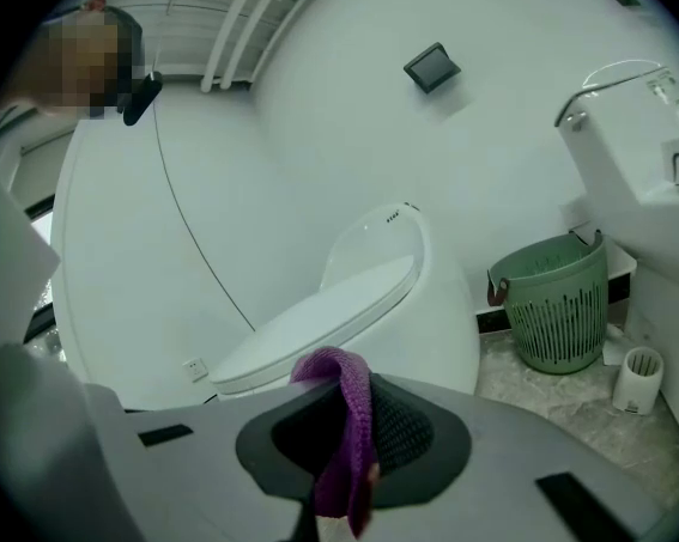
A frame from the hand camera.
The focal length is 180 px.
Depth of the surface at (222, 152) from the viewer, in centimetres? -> 107.1 centimetres.
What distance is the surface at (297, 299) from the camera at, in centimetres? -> It's roughly 108.6 centimetres from the lens.
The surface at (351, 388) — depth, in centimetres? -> 9.0 centimetres, roughly.
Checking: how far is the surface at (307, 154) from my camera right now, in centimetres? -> The camera is 108.9 centimetres from the surface at (307, 154).
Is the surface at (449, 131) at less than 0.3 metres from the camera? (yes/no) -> no
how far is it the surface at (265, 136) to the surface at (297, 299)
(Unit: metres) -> Just about 1.433 metres.
